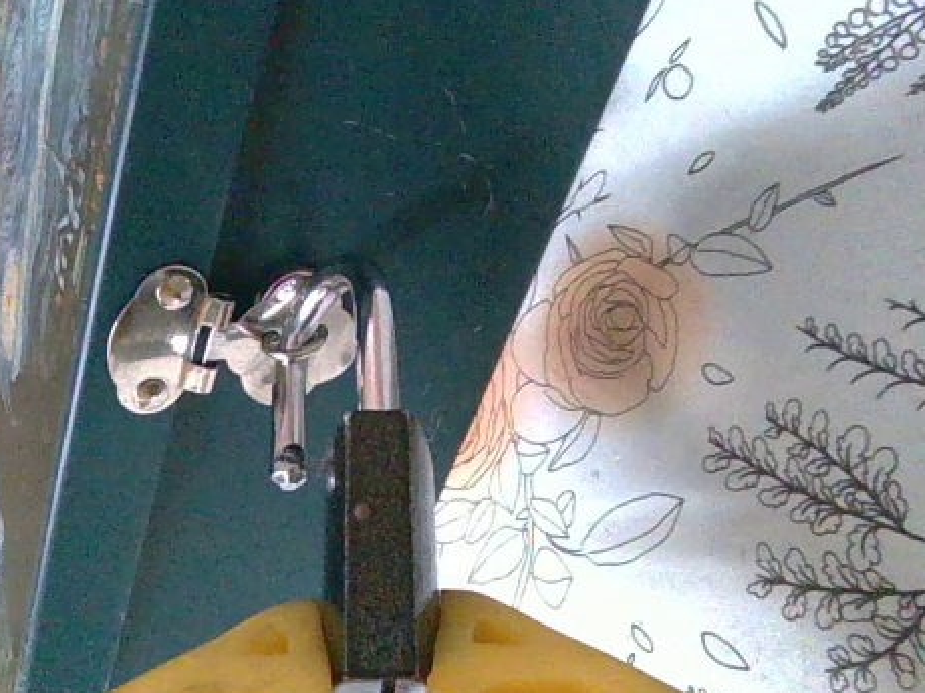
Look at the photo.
Asked to hand over the left-hand one of the two as seen in the picture, which would you give, the hasp at (190, 343) or the padlock at (383, 538)?
Answer: The hasp.
Someone faces the lens and wants the hasp at (190, 343). Starting from the padlock at (383, 538), which way should they reach, their left or right?
Answer: Right.
